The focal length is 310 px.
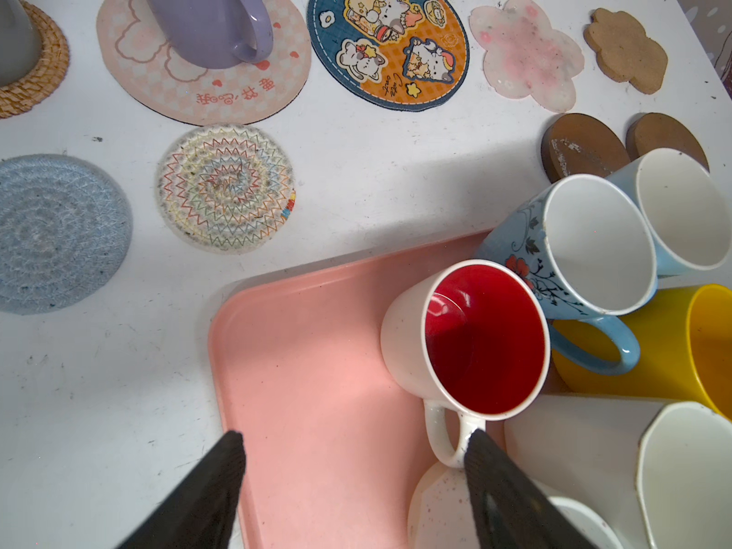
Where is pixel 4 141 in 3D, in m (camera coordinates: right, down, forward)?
(-0.263, -0.091, 0.210)

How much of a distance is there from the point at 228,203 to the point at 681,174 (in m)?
0.340

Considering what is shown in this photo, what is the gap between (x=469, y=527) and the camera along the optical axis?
16.0 centimetres

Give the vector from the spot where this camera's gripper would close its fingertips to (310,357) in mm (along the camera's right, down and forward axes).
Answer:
(-38, 9, 135)

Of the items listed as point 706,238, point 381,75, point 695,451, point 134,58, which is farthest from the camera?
point 381,75

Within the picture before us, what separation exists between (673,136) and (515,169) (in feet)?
0.768

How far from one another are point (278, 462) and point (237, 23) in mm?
305

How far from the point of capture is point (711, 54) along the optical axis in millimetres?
513

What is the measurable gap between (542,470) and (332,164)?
26.5 centimetres

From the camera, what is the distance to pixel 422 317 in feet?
0.559

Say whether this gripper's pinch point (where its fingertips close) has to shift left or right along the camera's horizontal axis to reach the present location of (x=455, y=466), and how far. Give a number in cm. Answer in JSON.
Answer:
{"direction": "right", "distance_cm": 5.7}

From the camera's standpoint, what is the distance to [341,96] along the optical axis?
294mm

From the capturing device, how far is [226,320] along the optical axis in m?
0.218

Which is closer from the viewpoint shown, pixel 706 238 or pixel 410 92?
pixel 706 238

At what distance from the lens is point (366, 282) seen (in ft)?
0.835

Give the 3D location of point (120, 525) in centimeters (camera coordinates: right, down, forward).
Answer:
(-15.0, 14.3, 18.3)

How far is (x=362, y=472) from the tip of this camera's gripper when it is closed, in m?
0.152

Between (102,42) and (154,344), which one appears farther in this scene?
(102,42)

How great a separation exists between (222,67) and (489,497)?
33.2cm

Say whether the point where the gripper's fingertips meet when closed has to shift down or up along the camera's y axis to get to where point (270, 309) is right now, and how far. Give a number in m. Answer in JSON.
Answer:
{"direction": "up", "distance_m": 0.024}

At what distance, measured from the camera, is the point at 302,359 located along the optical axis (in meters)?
0.229

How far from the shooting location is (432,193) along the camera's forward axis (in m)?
0.295

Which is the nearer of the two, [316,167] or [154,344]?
[154,344]

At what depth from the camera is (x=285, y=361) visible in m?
0.225

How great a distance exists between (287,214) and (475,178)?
0.191m

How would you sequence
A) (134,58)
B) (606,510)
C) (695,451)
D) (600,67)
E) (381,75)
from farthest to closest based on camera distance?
(600,67) > (381,75) > (134,58) > (695,451) > (606,510)

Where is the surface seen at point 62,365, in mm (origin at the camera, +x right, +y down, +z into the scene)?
(-197, 55, 192)
